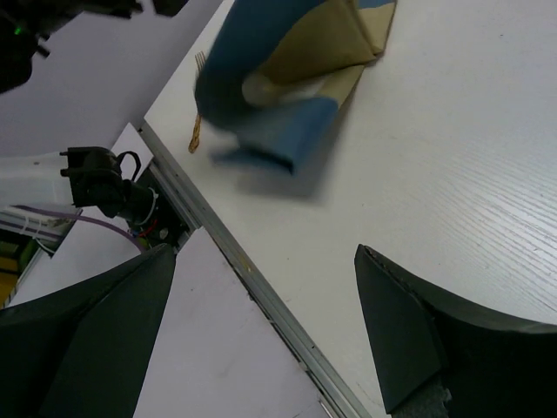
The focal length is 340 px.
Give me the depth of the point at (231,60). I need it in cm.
36.4
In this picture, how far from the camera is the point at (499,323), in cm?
6.8
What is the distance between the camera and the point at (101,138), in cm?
77.1
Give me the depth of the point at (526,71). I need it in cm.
29.2
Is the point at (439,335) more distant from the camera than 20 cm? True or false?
False.
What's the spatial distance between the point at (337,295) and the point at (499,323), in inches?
10.8
